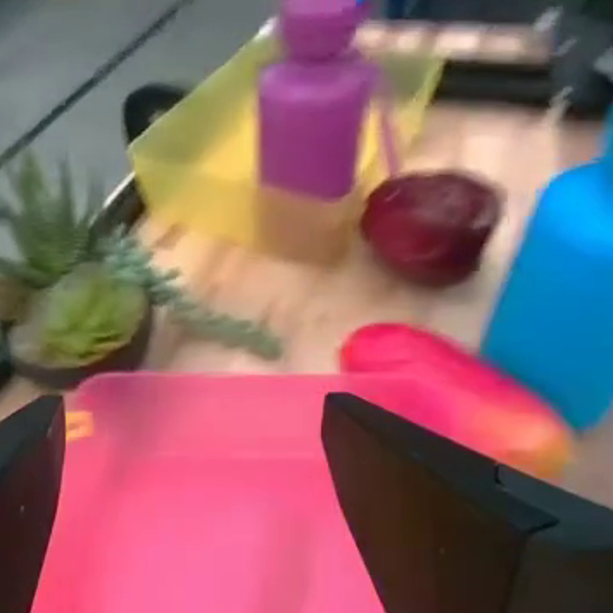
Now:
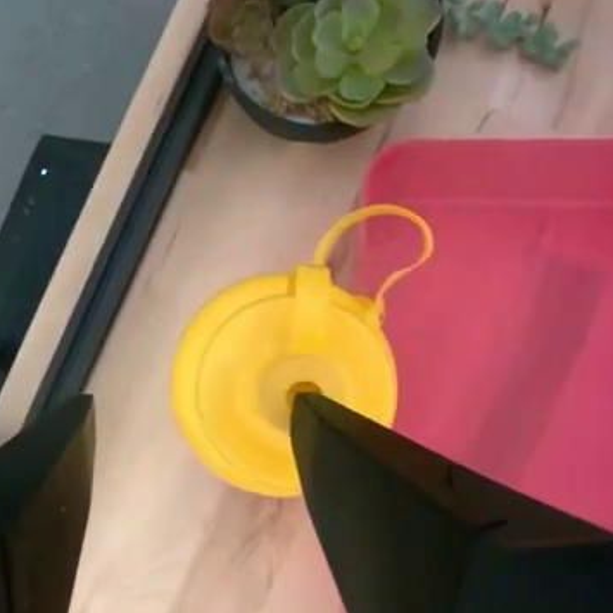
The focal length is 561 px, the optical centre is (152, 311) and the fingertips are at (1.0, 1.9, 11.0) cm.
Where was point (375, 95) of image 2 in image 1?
[88, 345]
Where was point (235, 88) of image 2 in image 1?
[8, 352]
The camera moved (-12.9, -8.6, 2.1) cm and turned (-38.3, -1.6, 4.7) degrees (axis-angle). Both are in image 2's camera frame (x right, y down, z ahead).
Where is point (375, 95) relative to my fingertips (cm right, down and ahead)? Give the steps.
Match in image 1: (88, 345)
Lens distortion: small
Corrected for the turn = (88, 345) rotated by (38.3, 1.6, -4.7) degrees = (78, -72)
Parallax in x = 78 - 375 = -297 px
Pixels from centre = 78 - 152 = -74 px
Depth = (focal length · move right - pixels from centre · move ahead) / parallax = (561 · (-12.9) - (-74) · 2.1) / (-297) = (-7236.9 - (-155.4)) / (-297) = -7081.5 / (-297) = 23.8 cm
Right of the camera = (x - centre x) · depth / focal length = (375 - 152) · 23.8 / 561 = 9.5 cm
Down from the camera = (y - centre y) · depth / focal length = (95 - 311) · 23.8 / 561 = -9.2 cm
From the fingertips = (right, down, depth) - fingertips = (9.5, -9.2, 23.8) - (1.0, 1.9, 11.0) = (8.5, -11.1, 12.8) cm
Between the fingers? no
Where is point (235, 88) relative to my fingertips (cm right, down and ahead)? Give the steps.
Match in image 1: (8, 352)
Lens distortion: small
Corrected for the turn = (8, 352) rotated by (38.3, 1.6, -4.7) degrees = (-14, -52)
Parallax in x = -14 - 235 = -249 px
Pixels from centre = -14 - 152 = -166 px
Depth = (focal length · move right - pixels from centre · move ahead) / parallax = (561 · (-12.9) - (-166) · 2.1) / (-249) = (-7236.9 - (-348.6)) / (-249) = -6888.3 / (-249) = 27.7 cm
Right of the camera = (x - centre x) · depth / focal length = (235 - 152) · 27.7 / 561 = 4.1 cm
Down from the camera = (y - centre y) · depth / focal length = (88 - 311) · 27.7 / 561 = -11.0 cm
From the fingertips = (right, down, depth) - fingertips = (4.1, -11.0, 27.7) - (1.0, 1.9, 11.0) = (3.1, -12.9, 16.7) cm
Between the fingers? no
